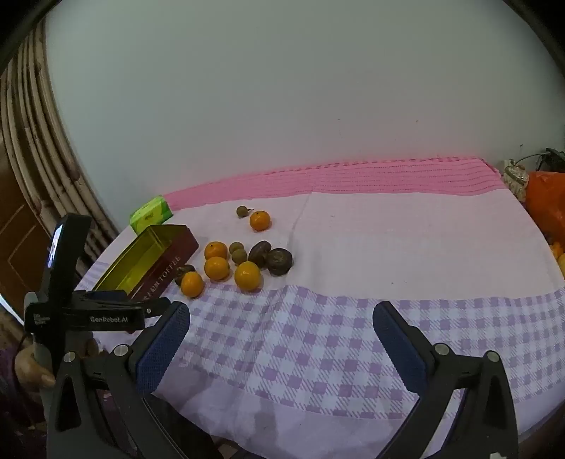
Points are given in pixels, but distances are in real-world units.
What distance is there between the spot at pixel (220, 267) and the spot at pixel (435, 244)? A rough figure will do. Answer: 0.36m
How far from the camera would you say the spot at pixel (214, 367) is? A rough figure will do. Answer: 0.22m
Tell me the distance between the spot at pixel (351, 330) and the spot at pixel (102, 264). A rough figure will do. Answer: 0.65m
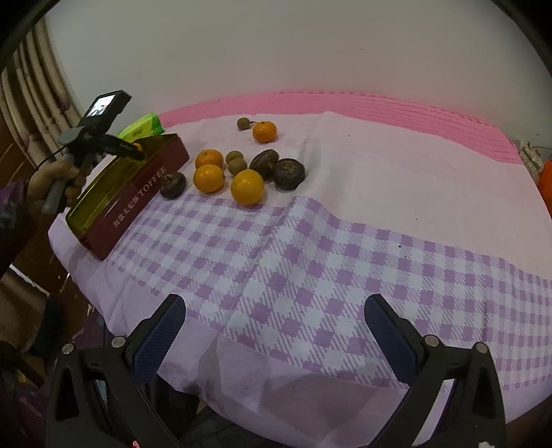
What distance is there between the spot at pixel (385, 145) and the spot at pixel (383, 386)? A rough figure will do. Answer: 0.32m
How far from the camera would you say the spot at pixel (378, 324) is? A rough figure will do. Answer: 0.09m
Tell me the distance between the spot at pixel (267, 77) and the spot at pixel (291, 150). A rough figure will do. Answer: 0.33m
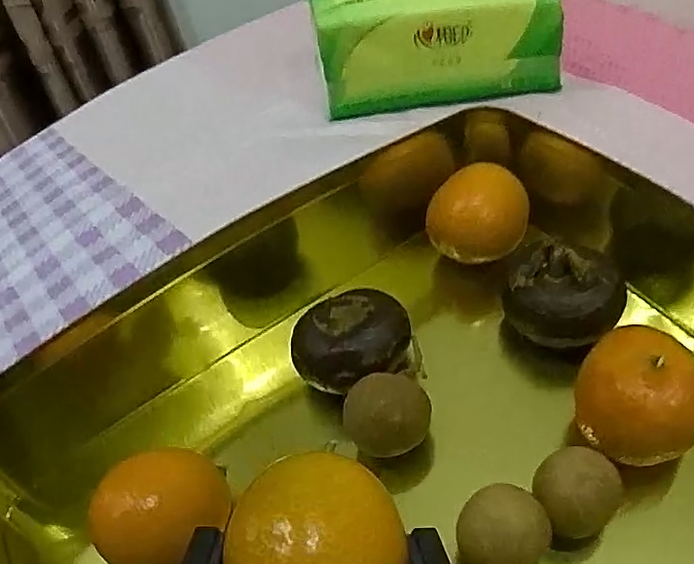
What distance is there between the spot at pixel (414, 380) and the spot at pixel (504, 239)? A rough figure will do. Answer: 0.07m
How far from the camera would you say the spot at pixel (118, 28) is? A rough figure will do. Answer: 1.04m
Tell me the distance between the spot at pixel (118, 28) and the spot at pixel (565, 487). A rough figure will do. Answer: 1.17m
